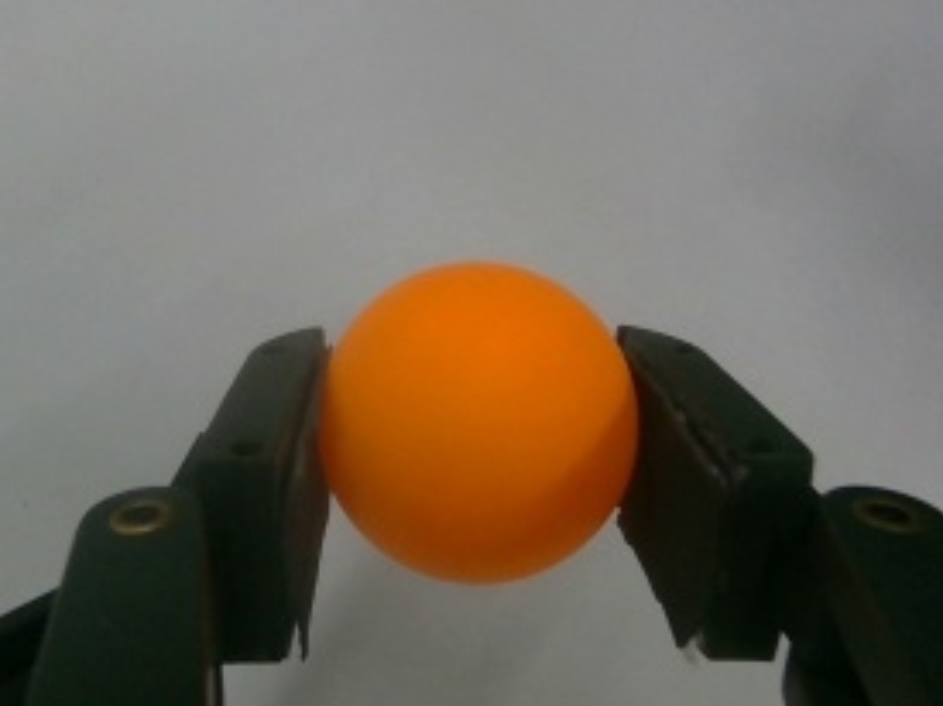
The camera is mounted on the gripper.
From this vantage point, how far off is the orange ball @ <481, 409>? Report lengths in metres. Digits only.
0.069
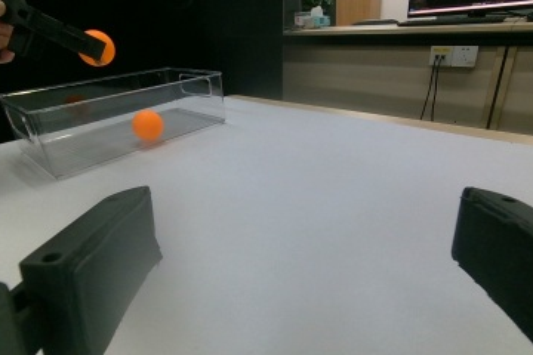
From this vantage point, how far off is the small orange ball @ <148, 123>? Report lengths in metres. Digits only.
0.402
